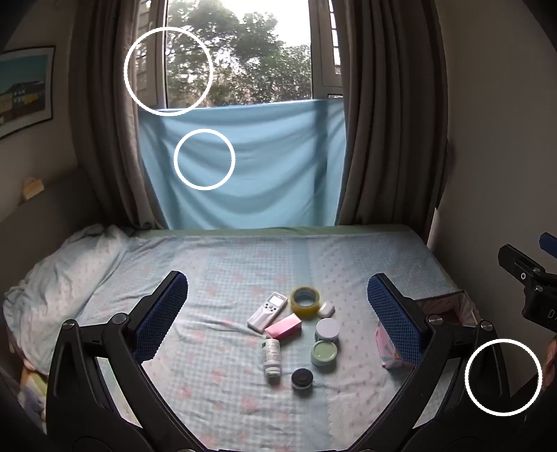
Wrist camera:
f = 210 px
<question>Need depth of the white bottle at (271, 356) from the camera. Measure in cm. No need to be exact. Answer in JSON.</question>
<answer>{"value_cm": 47}</answer>
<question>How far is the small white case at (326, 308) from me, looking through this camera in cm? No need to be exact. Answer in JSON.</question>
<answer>{"value_cm": 63}</answer>
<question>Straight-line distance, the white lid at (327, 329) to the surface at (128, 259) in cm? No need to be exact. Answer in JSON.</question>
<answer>{"value_cm": 94}</answer>
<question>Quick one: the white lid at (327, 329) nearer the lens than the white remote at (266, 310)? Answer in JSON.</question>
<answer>{"value": true}</answer>
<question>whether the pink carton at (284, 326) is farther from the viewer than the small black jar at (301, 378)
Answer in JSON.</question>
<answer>{"value": true}</answer>
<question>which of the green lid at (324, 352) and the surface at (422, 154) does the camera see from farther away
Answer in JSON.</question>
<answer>{"value": "surface at (422, 154)"}</answer>
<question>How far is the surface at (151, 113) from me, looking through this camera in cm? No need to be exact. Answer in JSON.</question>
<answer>{"value_cm": 100}</answer>
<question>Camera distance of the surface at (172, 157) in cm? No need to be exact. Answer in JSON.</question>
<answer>{"value_cm": 114}</answer>
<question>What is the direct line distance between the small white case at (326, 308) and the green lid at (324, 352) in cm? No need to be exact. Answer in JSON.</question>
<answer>{"value_cm": 17}</answer>
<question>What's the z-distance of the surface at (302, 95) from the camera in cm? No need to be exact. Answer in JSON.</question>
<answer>{"value_cm": 102}</answer>
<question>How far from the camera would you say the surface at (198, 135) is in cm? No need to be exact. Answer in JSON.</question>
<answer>{"value_cm": 108}</answer>
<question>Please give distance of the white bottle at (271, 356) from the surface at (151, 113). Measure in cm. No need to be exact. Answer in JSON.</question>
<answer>{"value_cm": 132}</answer>
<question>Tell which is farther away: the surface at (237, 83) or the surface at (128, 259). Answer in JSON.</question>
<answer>{"value": "surface at (237, 83)"}</answer>
